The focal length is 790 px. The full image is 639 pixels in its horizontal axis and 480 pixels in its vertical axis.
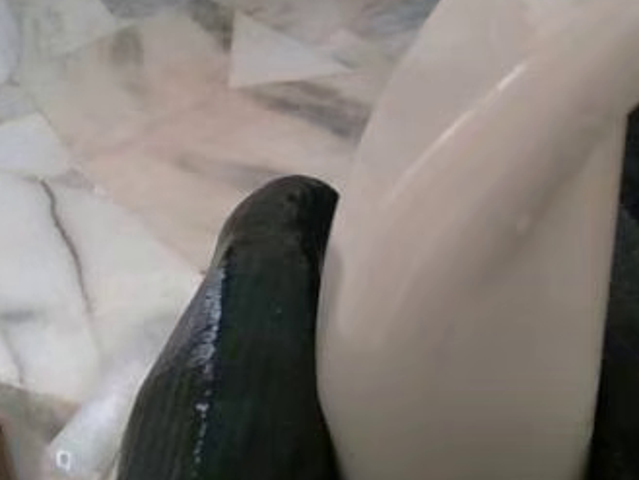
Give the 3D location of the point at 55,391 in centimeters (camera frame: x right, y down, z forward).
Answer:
(-29.5, 16.8, 89.2)

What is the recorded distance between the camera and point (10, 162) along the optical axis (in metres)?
1.171

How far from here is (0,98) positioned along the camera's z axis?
1287mm

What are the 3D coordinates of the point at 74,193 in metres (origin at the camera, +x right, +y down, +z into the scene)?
(-0.346, -0.067, 1.115)

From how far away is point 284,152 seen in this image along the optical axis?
1.150 meters

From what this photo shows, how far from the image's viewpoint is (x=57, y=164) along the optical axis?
1161mm

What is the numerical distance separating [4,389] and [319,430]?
92.3 cm

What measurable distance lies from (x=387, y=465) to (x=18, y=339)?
0.961 metres

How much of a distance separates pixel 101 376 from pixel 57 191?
1.104ft

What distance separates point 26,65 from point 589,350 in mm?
1430

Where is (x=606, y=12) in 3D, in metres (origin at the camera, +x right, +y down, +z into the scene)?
(0.025, -0.020, 0.067)

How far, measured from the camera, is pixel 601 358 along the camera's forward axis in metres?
0.062

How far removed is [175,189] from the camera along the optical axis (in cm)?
110.9

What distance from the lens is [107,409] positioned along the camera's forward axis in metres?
0.863

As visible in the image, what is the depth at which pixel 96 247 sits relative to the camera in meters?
1.037

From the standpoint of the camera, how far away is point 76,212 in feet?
3.562

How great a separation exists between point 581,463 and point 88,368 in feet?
2.966
